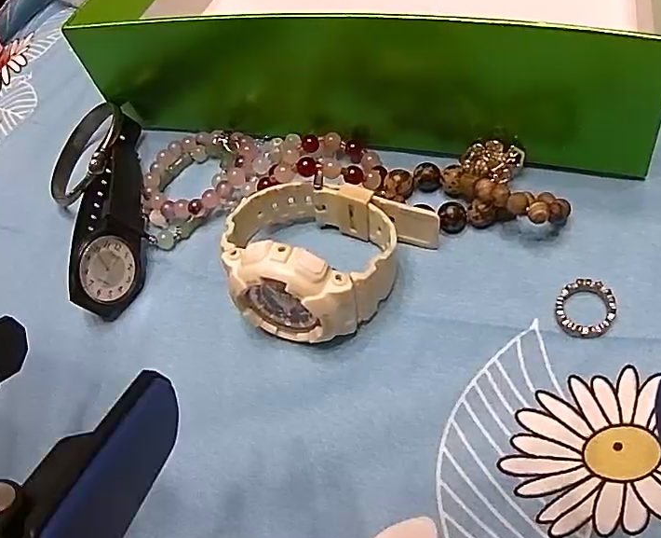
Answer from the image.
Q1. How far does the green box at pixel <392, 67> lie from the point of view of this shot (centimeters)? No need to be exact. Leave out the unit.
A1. 20

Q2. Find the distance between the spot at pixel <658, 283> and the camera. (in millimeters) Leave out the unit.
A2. 185

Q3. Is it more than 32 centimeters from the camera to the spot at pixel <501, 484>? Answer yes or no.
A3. no

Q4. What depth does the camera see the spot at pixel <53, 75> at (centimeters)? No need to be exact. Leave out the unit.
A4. 36

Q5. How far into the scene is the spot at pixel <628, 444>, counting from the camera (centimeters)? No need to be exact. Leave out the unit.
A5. 16

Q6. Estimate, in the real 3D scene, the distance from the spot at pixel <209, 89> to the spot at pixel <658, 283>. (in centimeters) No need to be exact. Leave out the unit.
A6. 21

